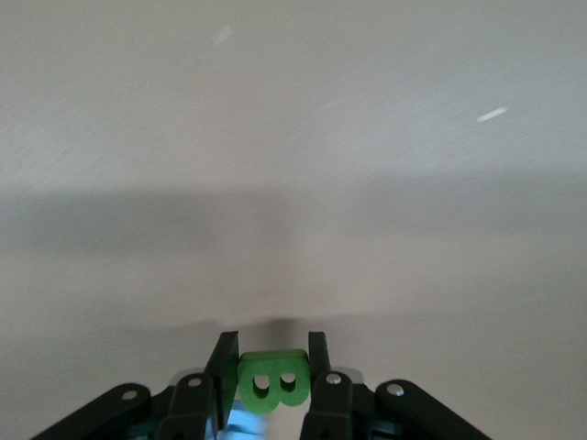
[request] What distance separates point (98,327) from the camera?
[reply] ~17.7 cm
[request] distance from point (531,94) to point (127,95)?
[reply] ~19.6 cm
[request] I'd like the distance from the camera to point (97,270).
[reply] ~17.3 cm
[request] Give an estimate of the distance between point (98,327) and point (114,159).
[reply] ~8.4 cm
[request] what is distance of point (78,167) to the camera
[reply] ~16.7 cm
